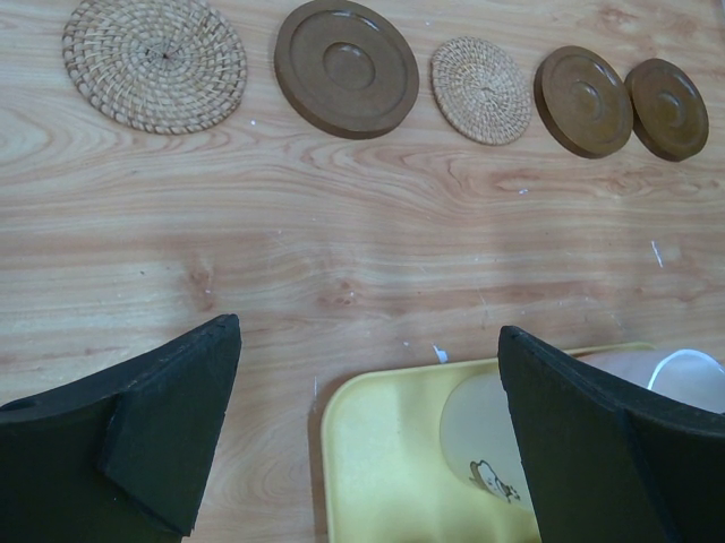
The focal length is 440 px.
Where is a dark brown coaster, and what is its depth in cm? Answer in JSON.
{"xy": [346, 68], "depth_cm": 32.6}
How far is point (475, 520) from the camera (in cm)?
29.5
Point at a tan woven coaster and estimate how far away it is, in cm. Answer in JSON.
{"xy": [160, 65], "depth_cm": 28.1}
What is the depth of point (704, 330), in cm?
41.4
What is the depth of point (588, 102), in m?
0.411
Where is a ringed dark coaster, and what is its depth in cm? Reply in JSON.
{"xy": [671, 112], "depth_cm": 45.1}
